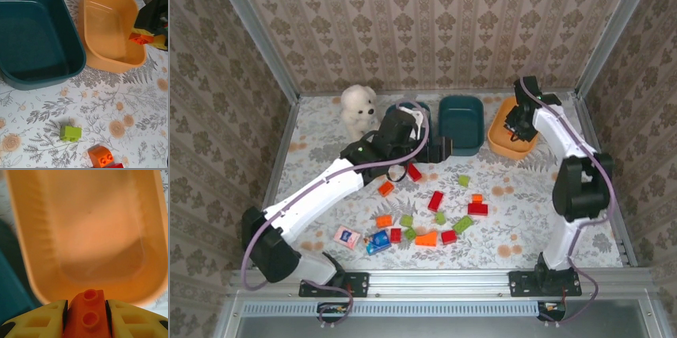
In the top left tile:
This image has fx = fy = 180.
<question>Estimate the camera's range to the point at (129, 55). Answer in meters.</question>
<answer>0.490 meters.</answer>
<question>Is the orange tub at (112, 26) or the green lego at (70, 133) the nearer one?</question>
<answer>The green lego.</answer>
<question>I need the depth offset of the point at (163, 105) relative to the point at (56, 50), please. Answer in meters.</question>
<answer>0.083 meters.</answer>
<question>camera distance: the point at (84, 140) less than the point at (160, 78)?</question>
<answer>Yes.</answer>
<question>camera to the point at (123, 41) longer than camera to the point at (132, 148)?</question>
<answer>Yes.</answer>
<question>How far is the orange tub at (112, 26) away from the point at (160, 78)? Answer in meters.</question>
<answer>0.204 meters.</answer>
